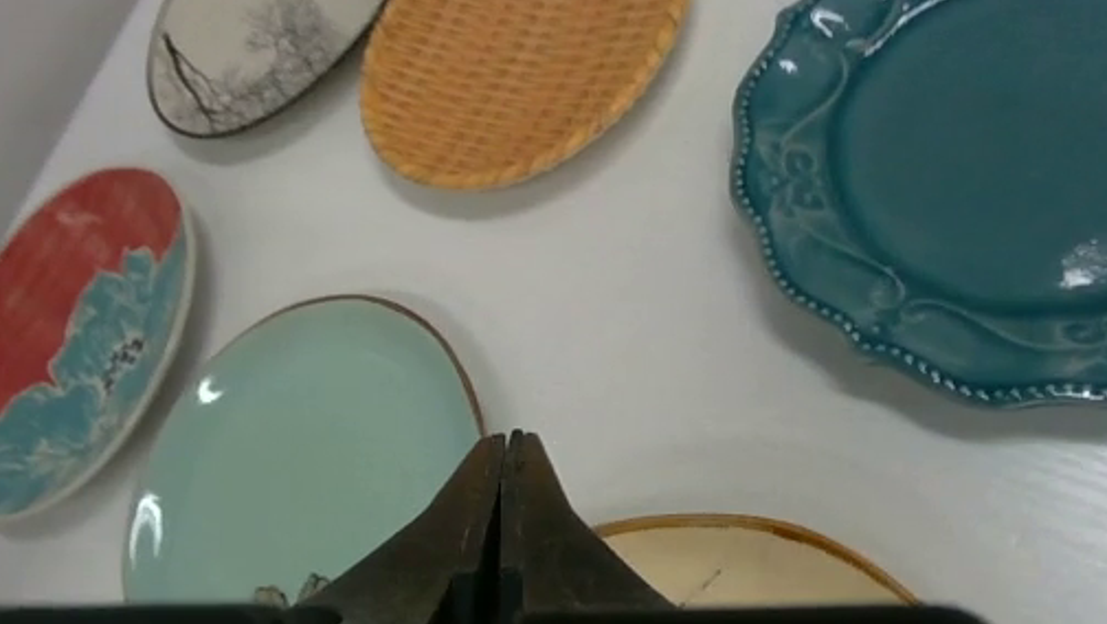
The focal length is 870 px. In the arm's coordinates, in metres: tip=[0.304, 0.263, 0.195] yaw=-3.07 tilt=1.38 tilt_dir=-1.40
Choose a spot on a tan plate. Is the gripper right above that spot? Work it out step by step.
Tan plate: pixel (756, 559)
Where the gripper would land: (773, 614)
Gap right in the image ~ -0.001 m
Gap up in the image ~ 0.015 m
Image right, in the arm's axes = (cos(yaw), sin(yaw)) = (cos(-3.07), sin(-3.07)) = (-0.997, -0.072)
Image up, in the arm's axes = (-sin(yaw), cos(yaw)) = (0.072, -0.997)
Move = gap right * image right + gap up * image up = -0.001 * (-0.997, -0.072) + 0.015 * (0.072, -0.997) = (0.002, -0.015) m
New position = tip + move = (0.304, 0.263) + (0.002, -0.015) = (0.306, 0.248) m
Distance to move = sqrt(0.002**2 + (-0.015)**2) = 0.015 m
Lined up (within 0.02 m)? 0.015 < 0.02, so yes
